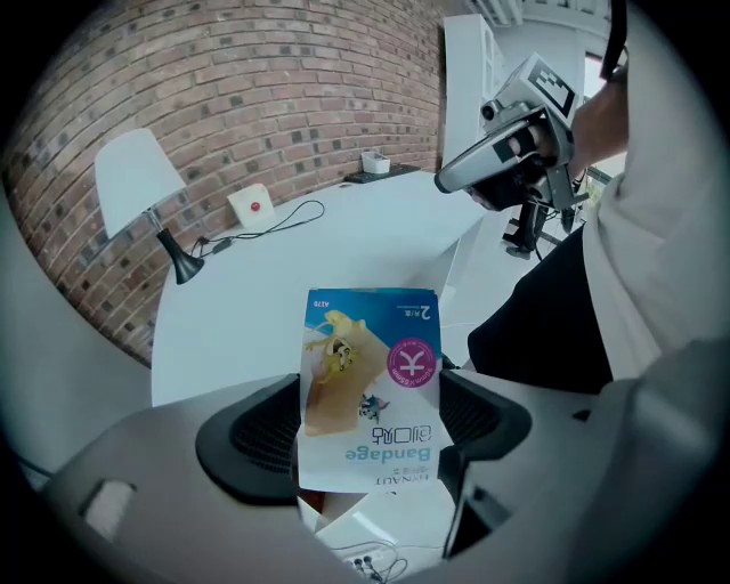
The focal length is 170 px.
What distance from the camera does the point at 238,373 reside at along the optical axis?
17.1 cm

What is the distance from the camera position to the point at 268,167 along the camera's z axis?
0.49 meters

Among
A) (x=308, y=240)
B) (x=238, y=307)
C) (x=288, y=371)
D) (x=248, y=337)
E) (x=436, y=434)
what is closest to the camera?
(x=436, y=434)

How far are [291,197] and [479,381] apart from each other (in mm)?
783

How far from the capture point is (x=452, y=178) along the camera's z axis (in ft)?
0.46

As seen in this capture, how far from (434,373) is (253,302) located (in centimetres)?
27.8

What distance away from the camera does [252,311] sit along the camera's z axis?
23.6 centimetres

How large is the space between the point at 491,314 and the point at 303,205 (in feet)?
4.11

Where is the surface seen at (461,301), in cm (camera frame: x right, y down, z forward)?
(64.1, 8.3, 111.4)

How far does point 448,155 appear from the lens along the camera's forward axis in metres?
1.06

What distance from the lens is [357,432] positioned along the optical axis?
0.07 metres

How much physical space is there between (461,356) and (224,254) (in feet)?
3.76

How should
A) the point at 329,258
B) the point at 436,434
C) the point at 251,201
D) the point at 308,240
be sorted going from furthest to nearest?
the point at 251,201 > the point at 308,240 > the point at 329,258 > the point at 436,434

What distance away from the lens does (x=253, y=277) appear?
293 millimetres

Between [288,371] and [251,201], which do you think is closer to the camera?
[288,371]

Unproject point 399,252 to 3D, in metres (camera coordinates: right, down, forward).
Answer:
(0.056, -0.068, 0.309)

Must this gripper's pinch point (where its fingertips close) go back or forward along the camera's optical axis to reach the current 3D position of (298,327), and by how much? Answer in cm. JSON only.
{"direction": "forward", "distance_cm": 10.4}

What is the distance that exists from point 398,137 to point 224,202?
3.159 feet

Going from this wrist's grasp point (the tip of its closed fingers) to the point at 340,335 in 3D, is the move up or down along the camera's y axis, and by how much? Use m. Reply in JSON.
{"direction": "up", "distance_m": 0.028}

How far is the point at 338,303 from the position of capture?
96 millimetres

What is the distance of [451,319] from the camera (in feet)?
3.39

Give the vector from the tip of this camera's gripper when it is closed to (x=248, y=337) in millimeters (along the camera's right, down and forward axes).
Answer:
(-176, 12, 96)

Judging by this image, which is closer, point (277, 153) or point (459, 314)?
point (277, 153)

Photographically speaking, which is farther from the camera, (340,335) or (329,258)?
(329,258)

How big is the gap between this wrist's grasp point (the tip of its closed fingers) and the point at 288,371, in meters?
0.12

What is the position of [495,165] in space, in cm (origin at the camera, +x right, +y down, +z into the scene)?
(11.5, -11.3, 11.5)

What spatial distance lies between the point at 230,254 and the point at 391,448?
499mm
